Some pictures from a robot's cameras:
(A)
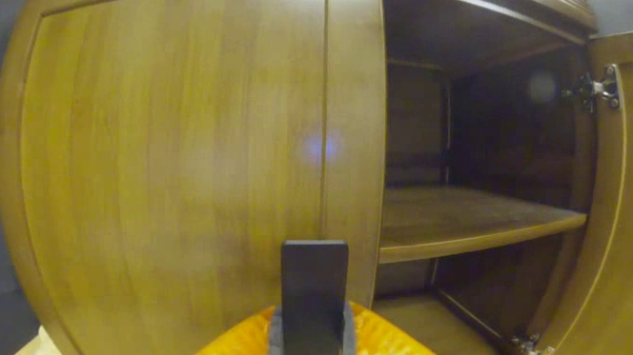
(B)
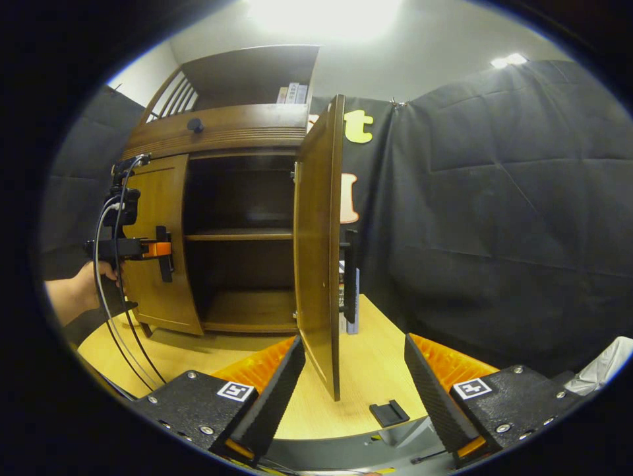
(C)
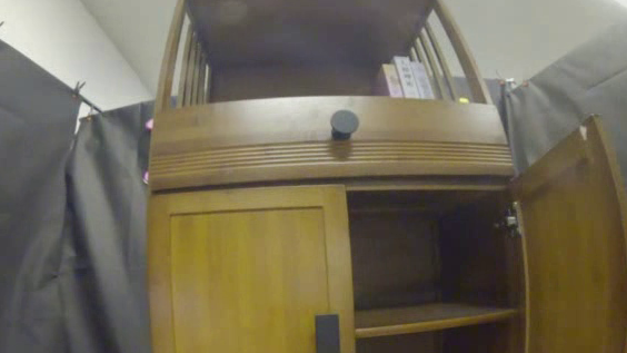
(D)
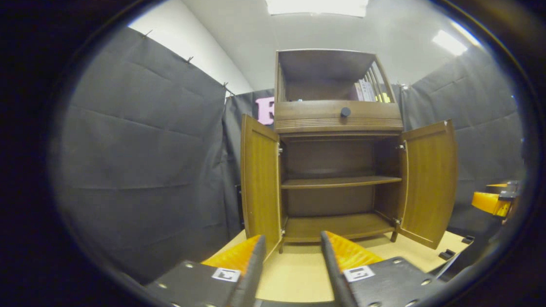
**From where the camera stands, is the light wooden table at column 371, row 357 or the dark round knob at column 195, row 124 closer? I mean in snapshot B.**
The closer one is the dark round knob.

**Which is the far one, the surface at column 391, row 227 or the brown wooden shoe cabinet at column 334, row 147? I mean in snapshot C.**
Farther: the surface at column 391, row 227

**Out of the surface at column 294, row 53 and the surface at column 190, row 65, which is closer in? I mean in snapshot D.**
The surface at column 294, row 53, by the look of it.

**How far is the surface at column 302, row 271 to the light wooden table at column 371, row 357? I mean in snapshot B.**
Somewhere around 37.8 centimetres.

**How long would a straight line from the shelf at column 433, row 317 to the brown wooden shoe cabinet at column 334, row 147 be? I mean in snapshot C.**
Estimated: 33.7 centimetres.

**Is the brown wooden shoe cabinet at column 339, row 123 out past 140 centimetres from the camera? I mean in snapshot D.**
No.

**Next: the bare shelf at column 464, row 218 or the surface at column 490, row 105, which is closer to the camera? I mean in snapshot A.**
Pretty sure it's the bare shelf at column 464, row 218.

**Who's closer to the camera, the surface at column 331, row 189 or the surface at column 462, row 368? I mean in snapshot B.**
That would be the surface at column 462, row 368.

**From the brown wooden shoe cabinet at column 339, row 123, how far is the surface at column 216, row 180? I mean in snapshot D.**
Straight line: 125.9 centimetres.

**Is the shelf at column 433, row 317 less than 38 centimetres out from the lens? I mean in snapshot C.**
No.

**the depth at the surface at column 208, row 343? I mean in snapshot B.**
I'd estimate 52.9 centimetres.

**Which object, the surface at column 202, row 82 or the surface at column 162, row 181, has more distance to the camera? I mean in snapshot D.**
The surface at column 202, row 82 lies farther out.

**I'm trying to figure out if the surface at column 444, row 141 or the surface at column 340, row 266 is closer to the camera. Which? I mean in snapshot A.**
I'd say the surface at column 340, row 266.

